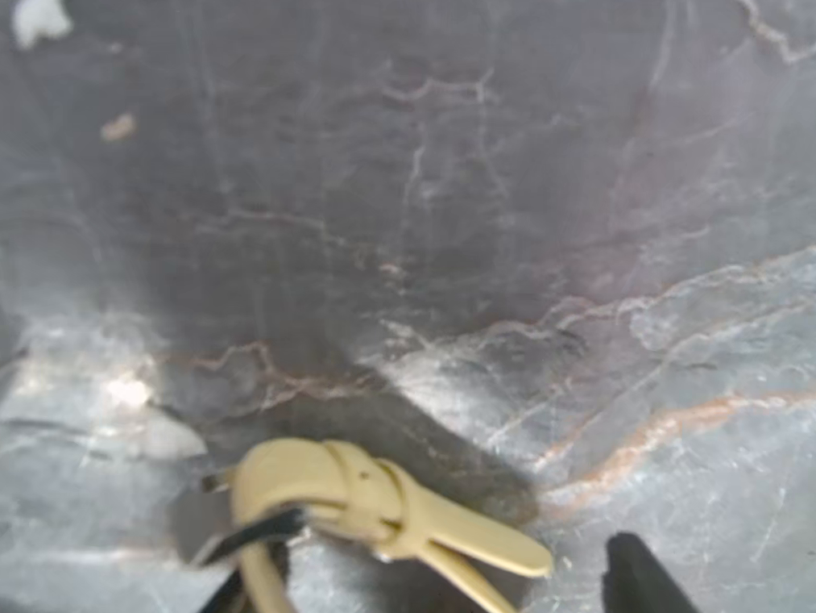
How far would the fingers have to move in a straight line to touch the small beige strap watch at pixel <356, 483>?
28mm
